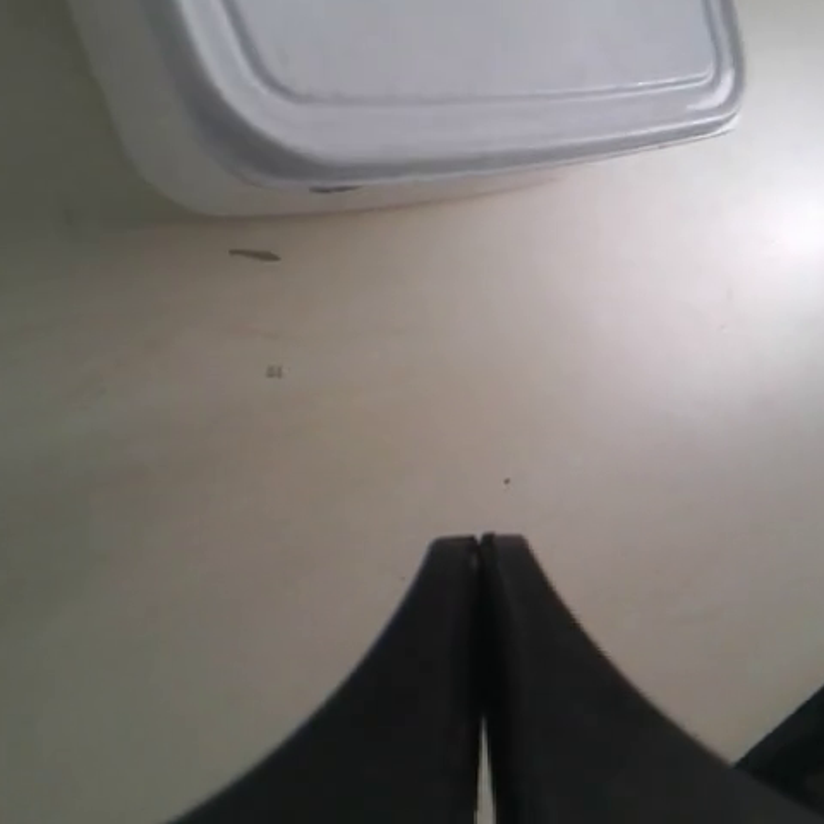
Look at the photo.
Query: Tell me how the hand must move, in its own frame, to be at the container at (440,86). Answer in centimeters.
Result: 0.9 cm to the left / 6.5 cm up / 10.4 cm forward.
